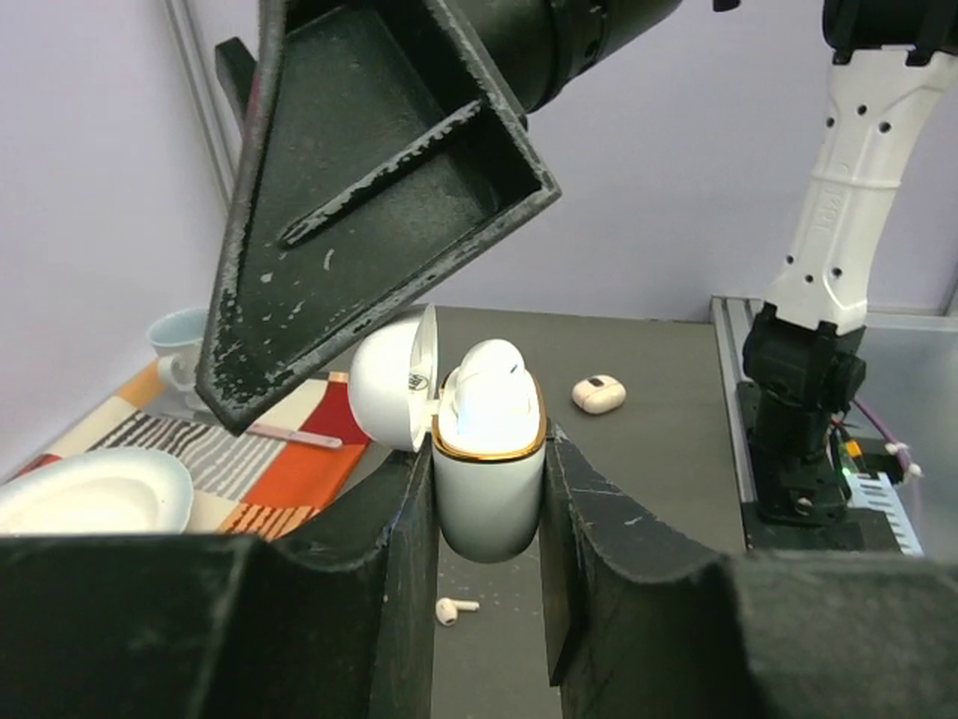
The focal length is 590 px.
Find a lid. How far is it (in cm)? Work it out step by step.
Location: (394, 370)
Edge pixels: (387, 445), (397, 318)
Apparent size = √((397 − 387)² + (445 − 318)²) = 127 px
Real size ≈ 2.4 cm
Distance = focal length × real size ÷ apparent size = 590 × 2.4 ÷ 127 = 11.1 cm
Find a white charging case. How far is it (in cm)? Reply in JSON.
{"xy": [487, 493], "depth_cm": 10.6}
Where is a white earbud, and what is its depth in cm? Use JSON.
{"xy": [446, 607], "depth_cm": 42.7}
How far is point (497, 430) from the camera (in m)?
0.106
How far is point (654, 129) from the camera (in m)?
0.720
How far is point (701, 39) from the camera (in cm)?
65.9
